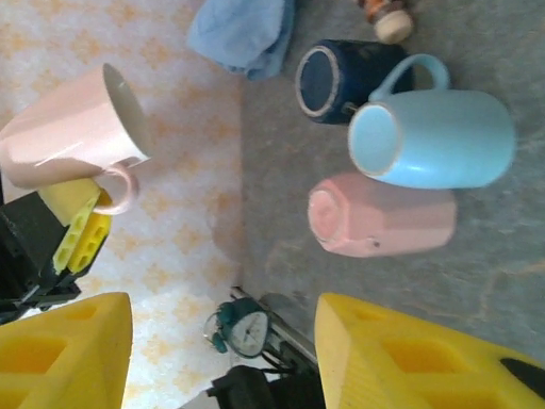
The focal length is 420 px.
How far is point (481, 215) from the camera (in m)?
0.344
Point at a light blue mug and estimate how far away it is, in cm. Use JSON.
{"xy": [438, 137], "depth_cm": 29.5}
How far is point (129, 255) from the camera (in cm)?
77.8
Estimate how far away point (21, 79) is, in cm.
70.3
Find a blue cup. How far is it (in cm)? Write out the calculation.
Position in the image: (339, 74)
Endpoints: (304, 113), (367, 41)
Size in the image = √((367 - 304)² + (113 - 41)²) = 96 px
Real size ≈ 9.2 cm
Depth = focal length × real size / size in the image = 420 × 9.2 / 96 = 40.2 cm
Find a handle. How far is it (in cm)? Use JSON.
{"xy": [435, 67], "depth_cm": 36.4}
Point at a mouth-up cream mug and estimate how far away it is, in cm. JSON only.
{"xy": [85, 131], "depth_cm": 28.9}
